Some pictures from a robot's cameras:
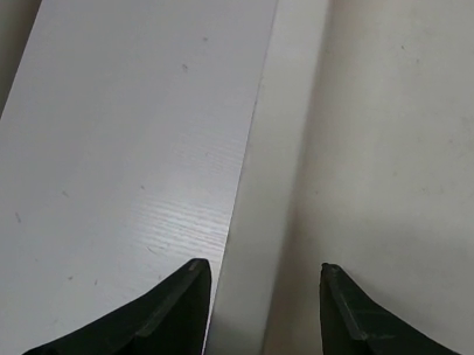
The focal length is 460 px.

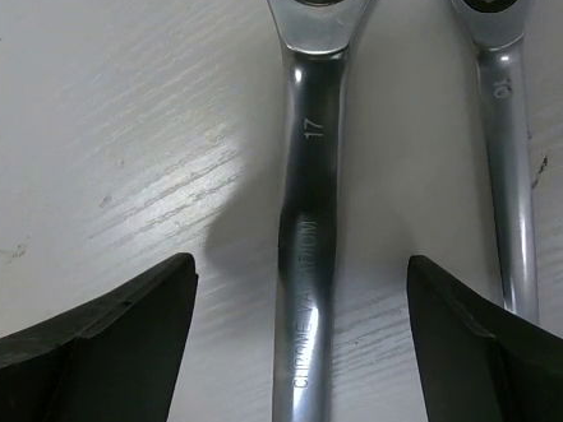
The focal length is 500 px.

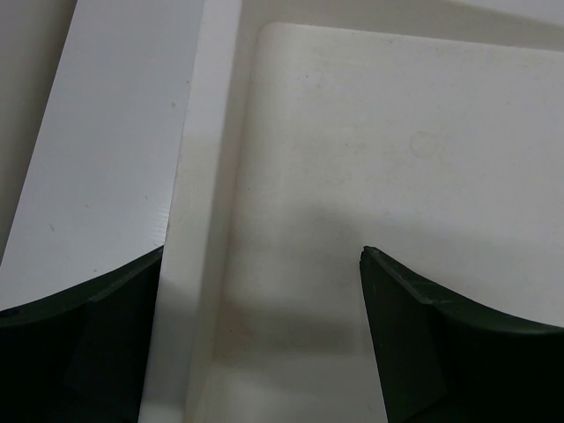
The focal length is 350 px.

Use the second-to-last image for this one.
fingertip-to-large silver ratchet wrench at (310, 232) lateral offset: 0.3 centimetres right.
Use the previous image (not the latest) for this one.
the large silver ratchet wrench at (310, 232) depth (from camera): 14.4 centimetres.
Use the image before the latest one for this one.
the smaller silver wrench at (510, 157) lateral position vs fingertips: 5.6 centimetres right.
